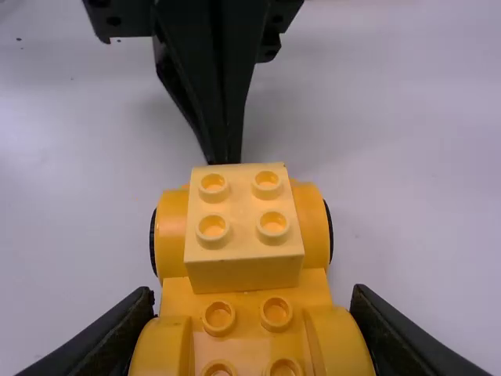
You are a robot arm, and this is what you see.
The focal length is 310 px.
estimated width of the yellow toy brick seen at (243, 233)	3.1 centimetres.
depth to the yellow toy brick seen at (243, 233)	8.3 centimetres.
